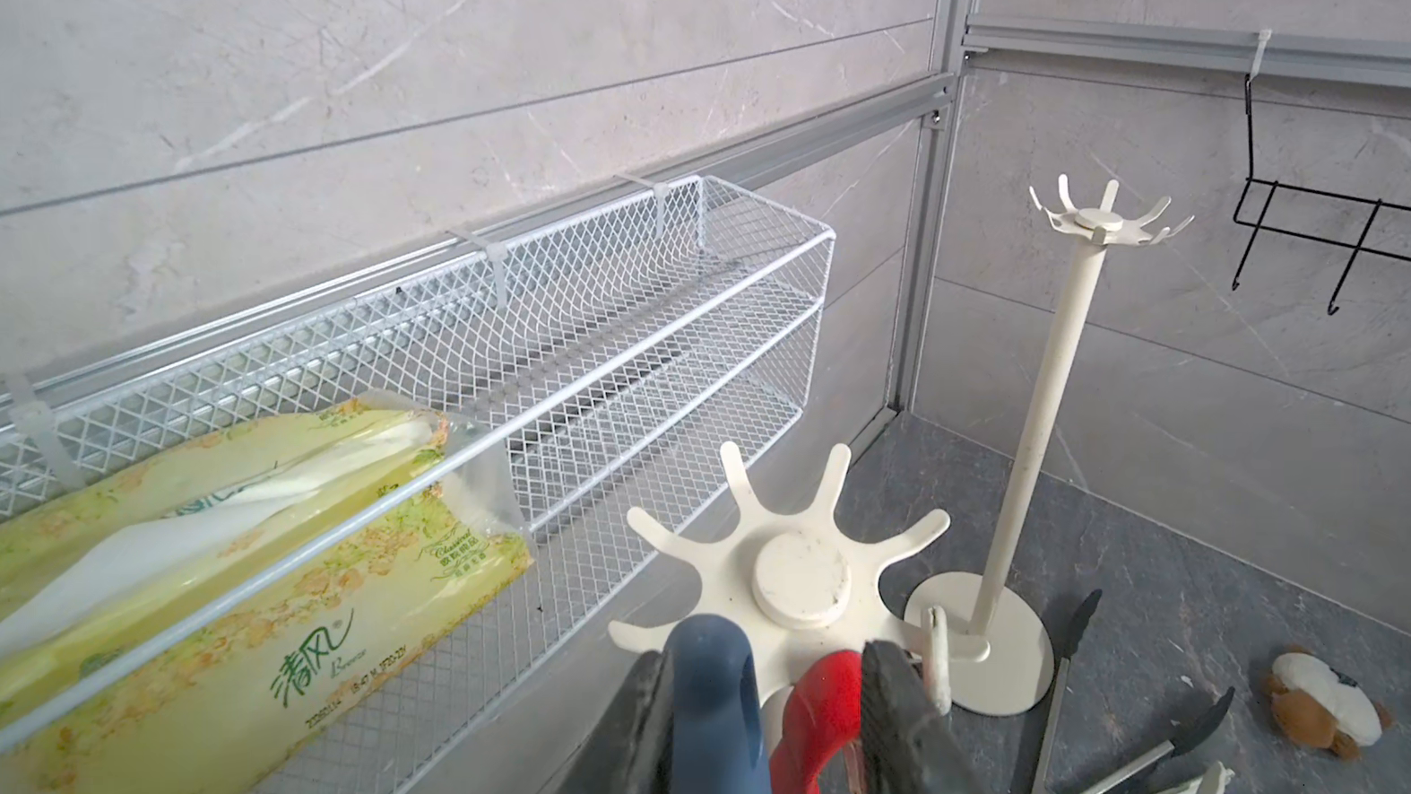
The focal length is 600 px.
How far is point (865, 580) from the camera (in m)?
0.164
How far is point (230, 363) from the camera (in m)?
0.217
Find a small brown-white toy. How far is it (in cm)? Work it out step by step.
Location: (1326, 714)
Opposite edges: (1301, 744), (1343, 675)
Size in pixels = sqrt((1343 - 1301)^2 + (744 - 675)^2) = 81 px
True size ≈ 6.9 cm
Depth = focal length * true size / size in pixels = 600 * 6.9 / 81 = 51.1 cm
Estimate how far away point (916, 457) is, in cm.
79.3
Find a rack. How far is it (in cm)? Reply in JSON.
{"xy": [1380, 205], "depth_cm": 52.2}
